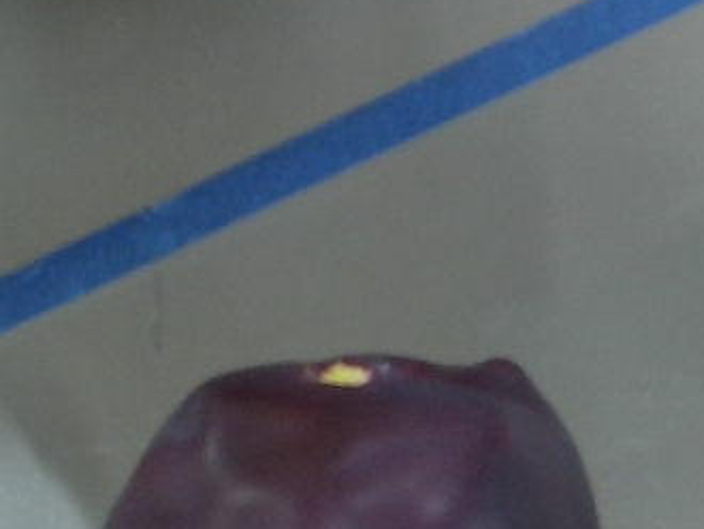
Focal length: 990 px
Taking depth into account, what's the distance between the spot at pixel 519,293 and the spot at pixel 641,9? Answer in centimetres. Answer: Roughly 6.0 centimetres in a straight line.
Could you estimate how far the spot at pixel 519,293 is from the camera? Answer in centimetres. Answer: Looks like 20.5 centimetres.
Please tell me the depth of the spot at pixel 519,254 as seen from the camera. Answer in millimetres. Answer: It's 203 millimetres away.
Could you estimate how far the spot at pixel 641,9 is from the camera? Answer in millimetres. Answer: The spot at pixel 641,9 sits about 200 millimetres away.
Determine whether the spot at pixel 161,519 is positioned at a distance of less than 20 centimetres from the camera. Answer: Yes
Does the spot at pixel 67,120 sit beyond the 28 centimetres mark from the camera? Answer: No
